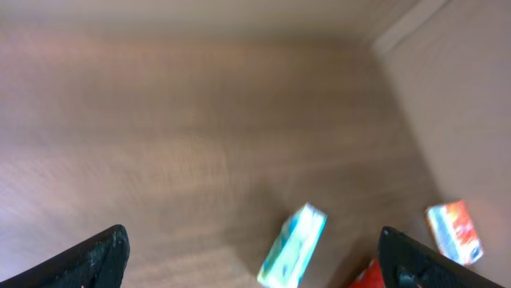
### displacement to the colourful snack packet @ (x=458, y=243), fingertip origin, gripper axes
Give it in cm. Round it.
26 cm to the right, 18 cm down, 18 cm forward

